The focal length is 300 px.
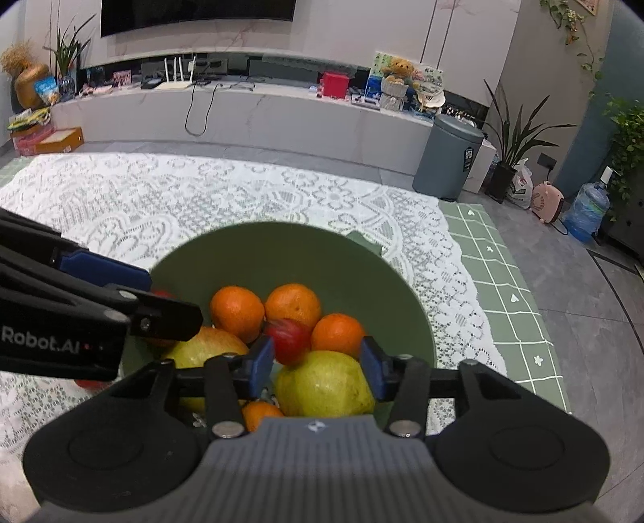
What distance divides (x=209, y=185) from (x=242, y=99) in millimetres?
1143

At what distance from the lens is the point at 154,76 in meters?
1.334

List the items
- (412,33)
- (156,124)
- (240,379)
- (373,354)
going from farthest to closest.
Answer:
(156,124) > (412,33) > (373,354) > (240,379)

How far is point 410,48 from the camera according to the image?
1.230 metres

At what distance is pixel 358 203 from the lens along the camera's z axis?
1.419 feet

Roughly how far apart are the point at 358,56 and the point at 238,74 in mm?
684

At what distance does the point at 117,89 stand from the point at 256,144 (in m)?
1.035

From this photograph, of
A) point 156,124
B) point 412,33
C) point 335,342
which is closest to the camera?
point 335,342

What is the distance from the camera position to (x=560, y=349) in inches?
32.38

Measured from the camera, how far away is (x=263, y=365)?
109 millimetres

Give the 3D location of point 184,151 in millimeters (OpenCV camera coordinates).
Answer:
(-686, -619, 1364)

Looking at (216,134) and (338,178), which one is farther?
(216,134)

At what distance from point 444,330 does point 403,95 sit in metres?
1.470

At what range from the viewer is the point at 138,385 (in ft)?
0.230

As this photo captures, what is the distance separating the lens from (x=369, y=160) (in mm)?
1468

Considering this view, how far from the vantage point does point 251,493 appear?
36 mm

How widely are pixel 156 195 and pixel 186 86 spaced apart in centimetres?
132.5

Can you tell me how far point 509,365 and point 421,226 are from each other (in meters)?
0.234

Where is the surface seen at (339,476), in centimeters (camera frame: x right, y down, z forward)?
(0.4, 3.3, 4.1)

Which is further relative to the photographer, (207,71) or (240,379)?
(207,71)

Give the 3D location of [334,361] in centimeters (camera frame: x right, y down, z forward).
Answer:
(1.1, 5.7, 18.5)

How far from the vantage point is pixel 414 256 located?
36.6cm

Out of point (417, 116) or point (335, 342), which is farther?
point (417, 116)
